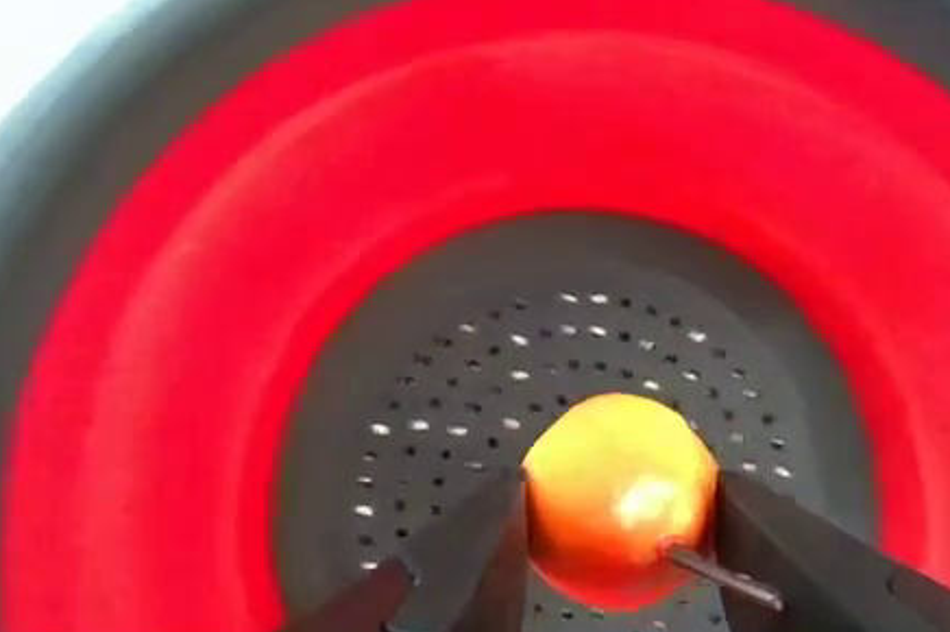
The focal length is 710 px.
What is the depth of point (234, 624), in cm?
13.3
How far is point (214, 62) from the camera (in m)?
0.099
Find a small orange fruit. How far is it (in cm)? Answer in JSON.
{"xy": [622, 465], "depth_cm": 9.5}
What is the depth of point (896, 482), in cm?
15.0
